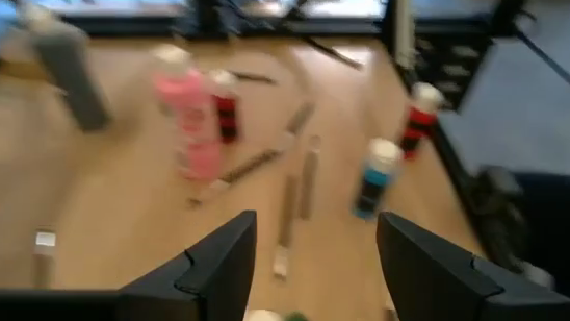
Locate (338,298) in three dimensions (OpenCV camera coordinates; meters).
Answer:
(0.053, 0.136, 0.329)

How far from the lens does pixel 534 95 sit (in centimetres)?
222.1

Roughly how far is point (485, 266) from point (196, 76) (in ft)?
1.068

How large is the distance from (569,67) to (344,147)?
2.940 m

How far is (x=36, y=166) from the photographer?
43.8cm

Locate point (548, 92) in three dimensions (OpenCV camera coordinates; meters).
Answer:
(1.778, -0.459, 2.255)

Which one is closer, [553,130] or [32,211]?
[32,211]

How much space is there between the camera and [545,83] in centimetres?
232.9

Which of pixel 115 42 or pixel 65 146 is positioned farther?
pixel 115 42

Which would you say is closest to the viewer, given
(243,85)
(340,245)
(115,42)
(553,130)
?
(340,245)

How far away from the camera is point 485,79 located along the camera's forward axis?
235.2 centimetres

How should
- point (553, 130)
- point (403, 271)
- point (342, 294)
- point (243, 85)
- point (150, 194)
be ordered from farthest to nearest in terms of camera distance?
point (553, 130) → point (243, 85) → point (150, 194) → point (342, 294) → point (403, 271)

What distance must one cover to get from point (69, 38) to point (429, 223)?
48.5 centimetres

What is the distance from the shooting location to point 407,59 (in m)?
0.626

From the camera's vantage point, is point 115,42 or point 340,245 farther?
point 115,42

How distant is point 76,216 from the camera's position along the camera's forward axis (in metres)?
0.387

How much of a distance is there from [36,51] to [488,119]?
2236 mm

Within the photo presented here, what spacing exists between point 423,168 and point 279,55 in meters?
0.346

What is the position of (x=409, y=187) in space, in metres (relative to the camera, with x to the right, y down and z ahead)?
(0.160, 0.034, 0.432)

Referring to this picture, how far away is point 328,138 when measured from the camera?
1.604 ft

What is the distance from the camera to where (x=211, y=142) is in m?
0.408

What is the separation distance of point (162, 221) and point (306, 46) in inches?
17.86

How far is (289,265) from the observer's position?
1.153 feet
